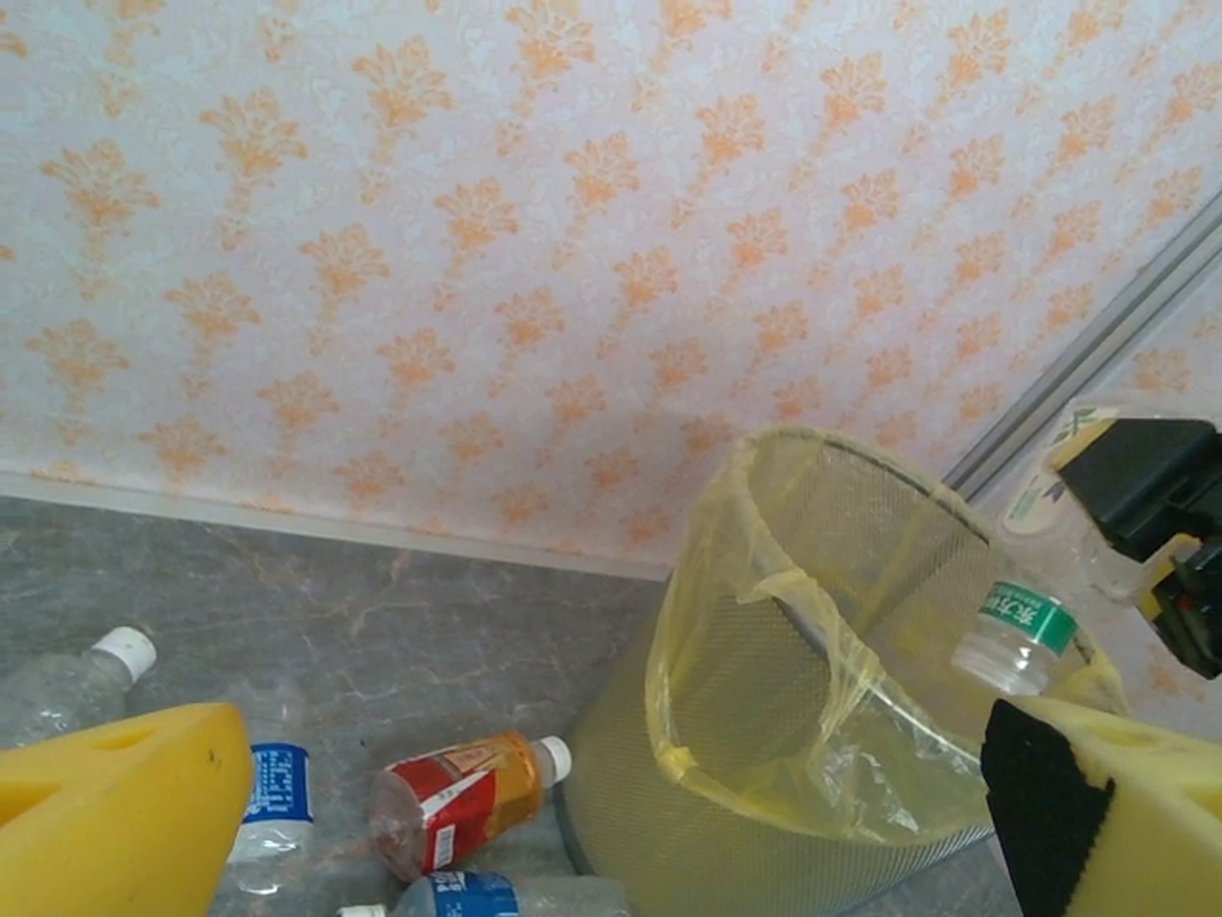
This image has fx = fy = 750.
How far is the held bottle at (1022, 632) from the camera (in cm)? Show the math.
Physical size ≈ 5.0 cm
Edges: (992, 686), (1043, 596)
Size in the image = √((1043 - 992)² + (686 - 596)²) = 103 px
Distance = focal length · physical size / size in the image = 750 · 5.0 / 103 = 36.4 cm
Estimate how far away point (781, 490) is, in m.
0.528
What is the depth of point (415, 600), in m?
0.613
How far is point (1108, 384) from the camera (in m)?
0.760
